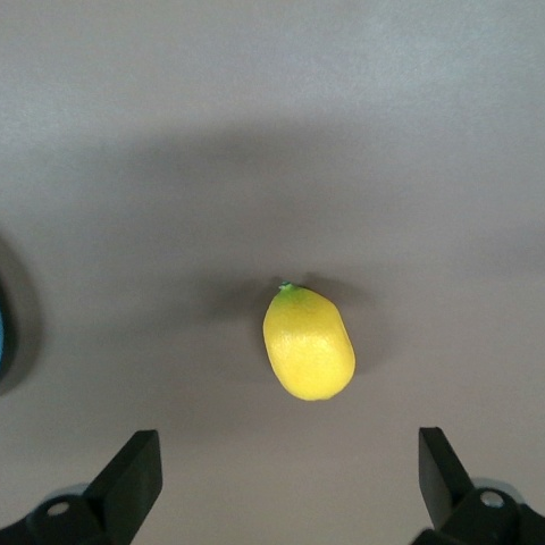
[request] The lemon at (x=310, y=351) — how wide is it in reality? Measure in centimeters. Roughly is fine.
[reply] About 6 cm
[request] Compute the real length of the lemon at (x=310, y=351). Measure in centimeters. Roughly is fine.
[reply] About 9 cm
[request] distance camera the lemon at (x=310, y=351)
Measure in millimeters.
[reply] About 299 mm
